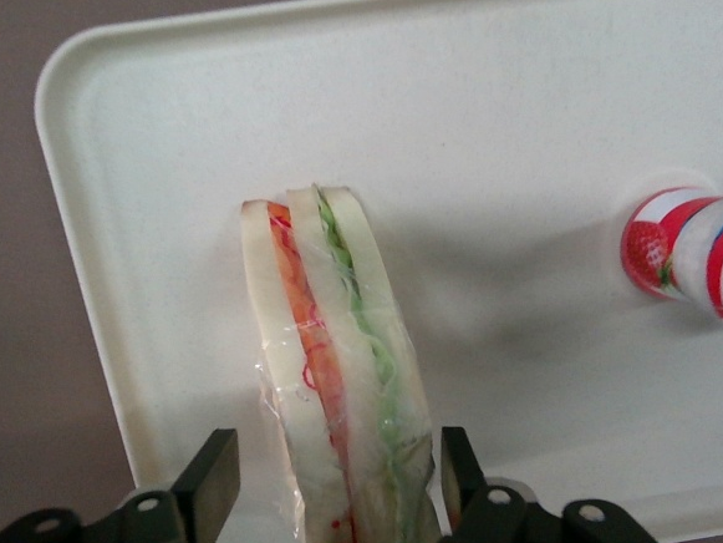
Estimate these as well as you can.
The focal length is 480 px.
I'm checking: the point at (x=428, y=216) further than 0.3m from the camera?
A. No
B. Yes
A
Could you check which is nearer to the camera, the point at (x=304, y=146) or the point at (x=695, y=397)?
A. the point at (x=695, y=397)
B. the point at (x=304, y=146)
B
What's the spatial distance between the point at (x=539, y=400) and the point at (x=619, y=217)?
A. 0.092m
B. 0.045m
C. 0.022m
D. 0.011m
A
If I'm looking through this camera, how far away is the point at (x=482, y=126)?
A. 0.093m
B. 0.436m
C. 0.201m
C
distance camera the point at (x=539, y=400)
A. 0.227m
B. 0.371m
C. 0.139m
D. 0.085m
A
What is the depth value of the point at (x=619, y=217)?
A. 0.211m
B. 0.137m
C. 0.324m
A
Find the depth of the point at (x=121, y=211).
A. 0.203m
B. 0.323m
A
